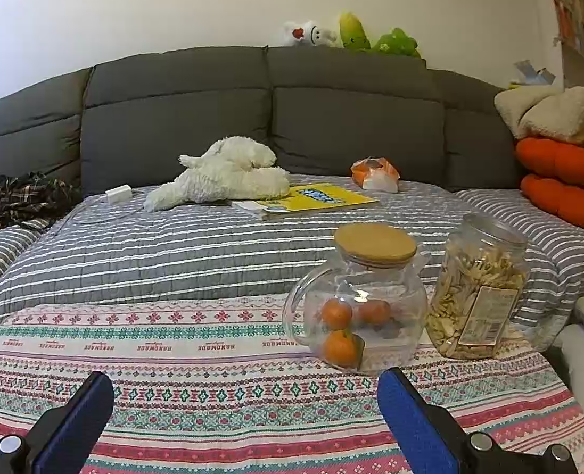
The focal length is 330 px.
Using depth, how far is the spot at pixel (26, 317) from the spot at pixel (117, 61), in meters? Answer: About 0.912 m.
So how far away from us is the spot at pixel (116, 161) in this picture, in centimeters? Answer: About 82.2 cm.
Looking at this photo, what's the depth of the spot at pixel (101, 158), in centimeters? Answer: About 81.8 cm.
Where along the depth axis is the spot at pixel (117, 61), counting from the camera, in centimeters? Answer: About 87.8 cm.
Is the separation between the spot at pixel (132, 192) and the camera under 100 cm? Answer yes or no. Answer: Yes.
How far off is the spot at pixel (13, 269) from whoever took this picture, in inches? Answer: About 16.3 in.
